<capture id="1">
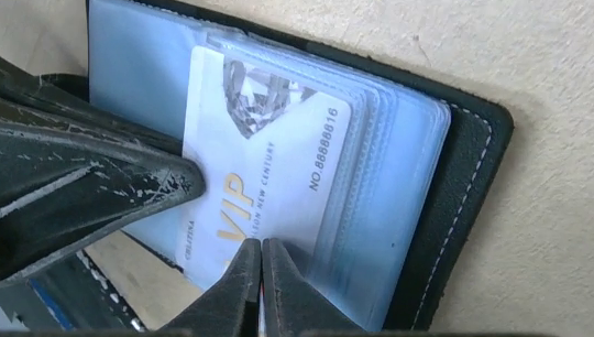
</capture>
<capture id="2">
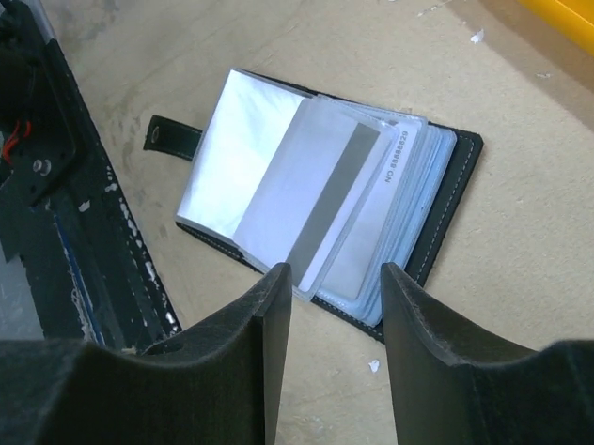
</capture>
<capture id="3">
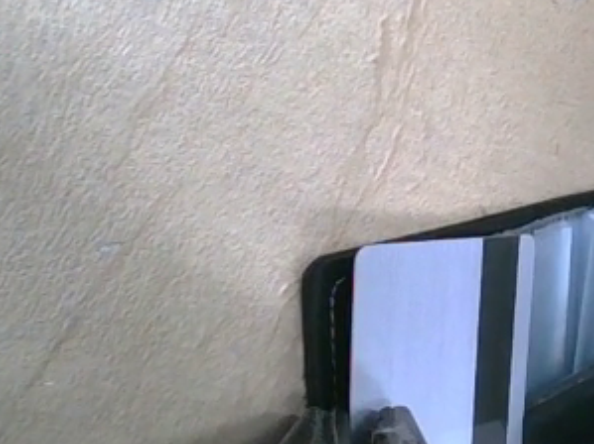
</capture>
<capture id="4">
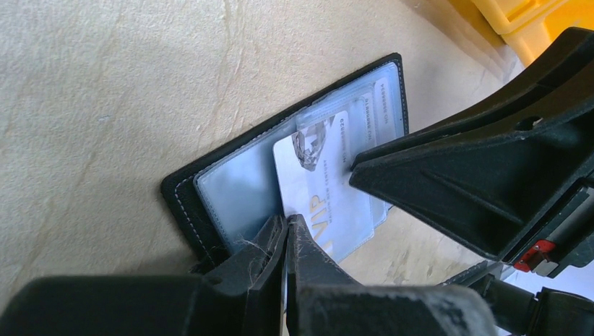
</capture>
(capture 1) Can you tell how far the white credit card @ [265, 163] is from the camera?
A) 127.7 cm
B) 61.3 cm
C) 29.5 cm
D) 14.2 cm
D)

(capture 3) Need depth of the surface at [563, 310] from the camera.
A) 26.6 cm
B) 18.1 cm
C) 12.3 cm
B)

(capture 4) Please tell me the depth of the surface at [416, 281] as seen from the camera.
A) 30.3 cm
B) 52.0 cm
A)

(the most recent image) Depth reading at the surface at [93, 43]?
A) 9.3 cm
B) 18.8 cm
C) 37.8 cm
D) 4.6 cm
A)

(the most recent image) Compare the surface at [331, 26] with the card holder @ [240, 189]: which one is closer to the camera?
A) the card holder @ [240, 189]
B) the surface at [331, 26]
A)

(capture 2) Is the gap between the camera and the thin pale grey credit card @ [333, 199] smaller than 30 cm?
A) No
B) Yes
B)

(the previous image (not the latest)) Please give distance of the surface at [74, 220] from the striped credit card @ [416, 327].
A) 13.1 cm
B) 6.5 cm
B)

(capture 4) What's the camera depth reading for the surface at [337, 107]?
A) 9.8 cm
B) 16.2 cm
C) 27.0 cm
B)

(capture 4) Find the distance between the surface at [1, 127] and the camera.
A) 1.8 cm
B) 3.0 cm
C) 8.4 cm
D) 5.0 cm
C)

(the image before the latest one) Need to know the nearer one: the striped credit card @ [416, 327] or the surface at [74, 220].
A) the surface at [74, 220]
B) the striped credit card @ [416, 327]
A)

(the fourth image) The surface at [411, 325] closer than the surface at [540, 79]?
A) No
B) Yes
B)

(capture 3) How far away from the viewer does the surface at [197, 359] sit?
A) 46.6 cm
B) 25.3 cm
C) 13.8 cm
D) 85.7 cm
C)

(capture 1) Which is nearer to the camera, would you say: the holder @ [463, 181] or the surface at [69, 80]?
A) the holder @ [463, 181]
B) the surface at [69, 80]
A)

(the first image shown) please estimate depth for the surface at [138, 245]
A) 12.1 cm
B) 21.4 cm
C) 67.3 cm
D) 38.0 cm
B)

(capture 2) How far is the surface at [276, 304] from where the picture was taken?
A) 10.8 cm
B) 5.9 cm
A)

